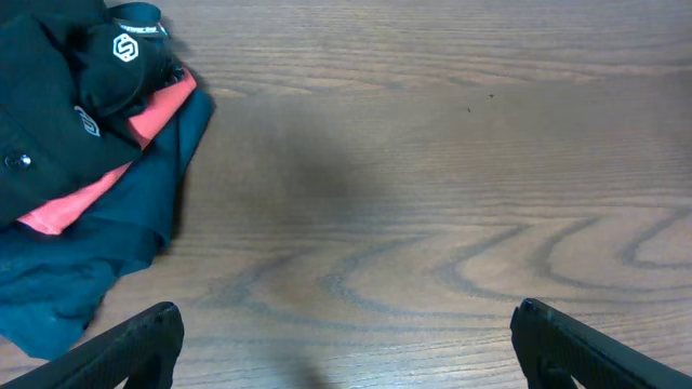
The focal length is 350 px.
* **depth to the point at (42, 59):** 8.6 in
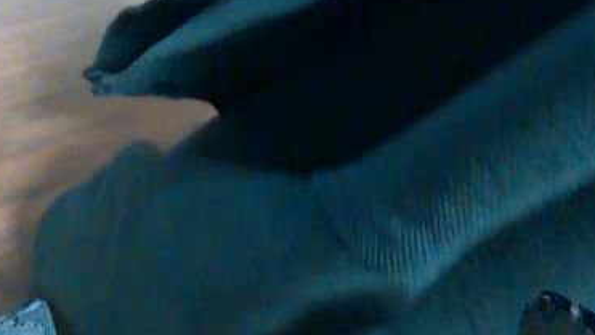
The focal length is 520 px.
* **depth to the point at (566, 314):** 3.3 in
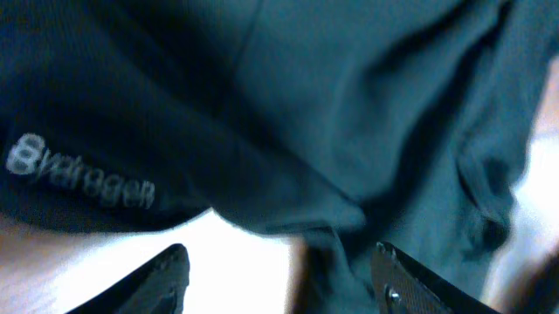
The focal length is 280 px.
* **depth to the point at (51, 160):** 3.6 in
